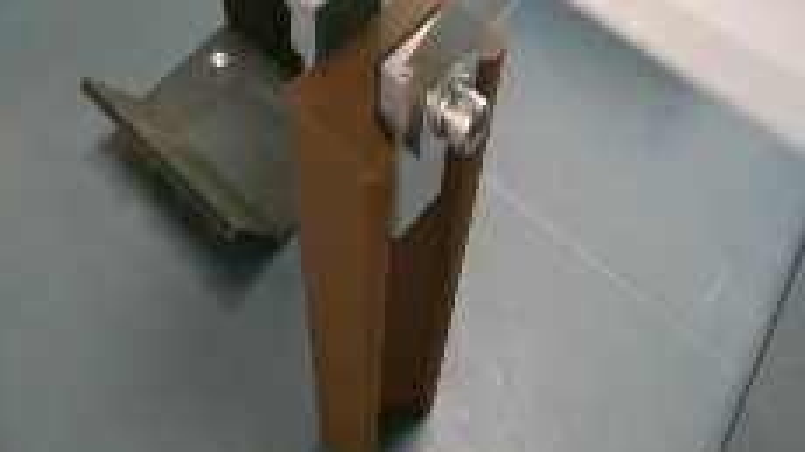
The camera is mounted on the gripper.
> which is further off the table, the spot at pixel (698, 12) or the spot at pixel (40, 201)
the spot at pixel (698, 12)
